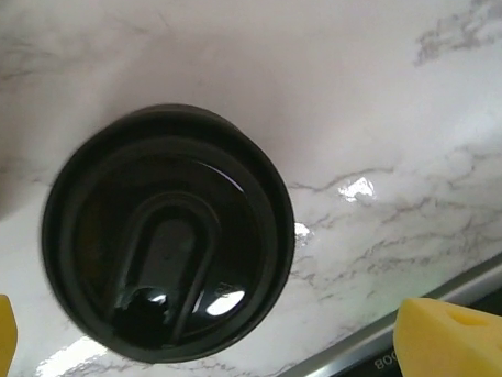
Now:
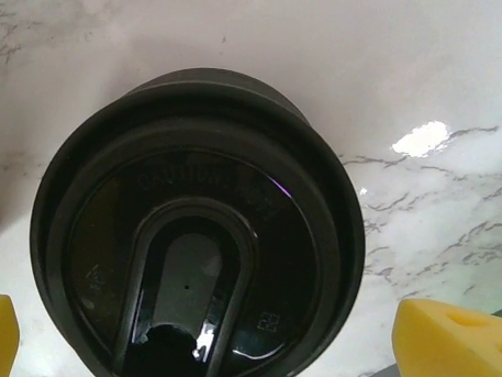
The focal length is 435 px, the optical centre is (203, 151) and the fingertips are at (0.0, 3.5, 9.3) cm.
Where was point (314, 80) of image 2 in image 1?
[265, 121]
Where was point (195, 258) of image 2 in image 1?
[174, 237]
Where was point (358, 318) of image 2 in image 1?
[287, 313]
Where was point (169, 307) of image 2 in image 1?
[152, 274]
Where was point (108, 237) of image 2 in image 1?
[110, 219]
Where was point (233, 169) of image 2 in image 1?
[207, 174]
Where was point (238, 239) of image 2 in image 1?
[208, 224]
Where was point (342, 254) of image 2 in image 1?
[279, 244]
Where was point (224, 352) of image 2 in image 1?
[190, 310]
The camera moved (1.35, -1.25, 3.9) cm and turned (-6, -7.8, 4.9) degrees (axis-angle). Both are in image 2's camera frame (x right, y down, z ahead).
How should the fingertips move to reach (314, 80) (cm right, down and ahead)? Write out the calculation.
Same point in image 1: (265, 121)
Lens distortion: small
Without the rotation = (265, 121) rotated by (6, 7.8, -4.9) degrees = (323, 65)
Parallax in y = 65 - 80 = -15 px
Pixels from centre = 65 - 151 = -86 px
Depth = (focal length * move down - pixels from centre * move ahead) / parallax = (435 * (-1.25) - (-86) * 3.9) / (-15) = (-543.75 - (-335.4)) / (-15) = -208.35 / (-15) = 13.9 cm
Right of the camera = (x - centre x) * depth / focal length = (314 - 203) * 13.9 / 435 = 3.5 cm
Down from the camera = (y - centre y) * depth / focal length = (80 - 151) * 13.9 / 435 = -2.3 cm
Offset = (right, down, depth) - fingertips = (3.5, -2.3, 13.9) - (0.0, 3.5, 9.3) = (3.5, -5.8, 4.6) cm
Would closing now pinch that exact spot? no
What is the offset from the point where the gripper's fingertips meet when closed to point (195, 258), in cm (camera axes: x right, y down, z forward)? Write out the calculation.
Same point in image 1: (174, 237)
Lens distortion: small
Without the rotation = (174, 237) rotated by (6, 7.8, -4.9) degrees = (239, 190)
Parallax in y = 190 - 258 = -68 px
Pixels from centre = 190 - 151 = 39 px
Depth = (focal length * move down - pixels from centre * move ahead) / parallax = (435 * (-1.25) - 39 * 3.9) / (-68) = (-543.75 - 152.1) / (-68) = -695.85 / (-68) = 10.2 cm
Right of the camera = (x - centre x) * depth / focal length = (195 - 203) * 10.2 / 435 = -0.2 cm
Down from the camera = (y - centre y) * depth / focal length = (258 - 151) * 10.2 / 435 = 2.5 cm
Offset = (right, down, depth) - fingertips = (-0.2, 2.5, 10.2) - (0.0, 3.5, 9.3) = (-0.2, -1.0, 0.9) cm
Would closing now pinch that exact spot? maybe
